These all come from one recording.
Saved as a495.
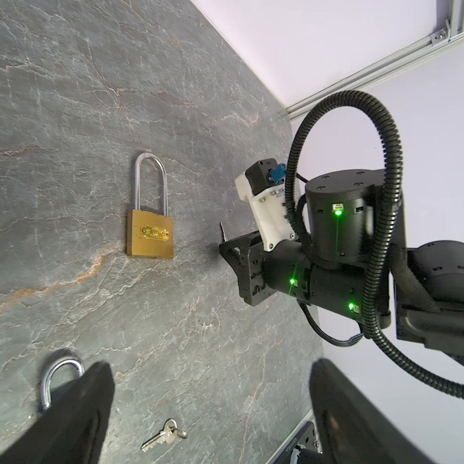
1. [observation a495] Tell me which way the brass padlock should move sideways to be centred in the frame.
right
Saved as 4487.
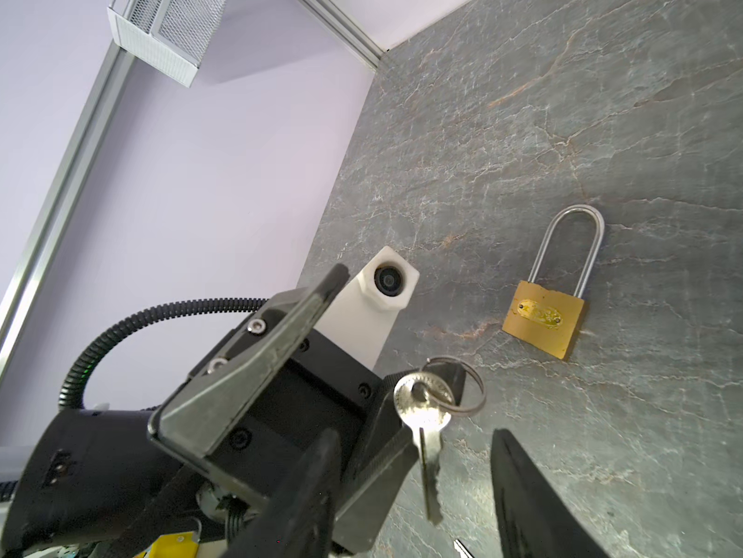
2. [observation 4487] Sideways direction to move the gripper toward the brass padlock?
right
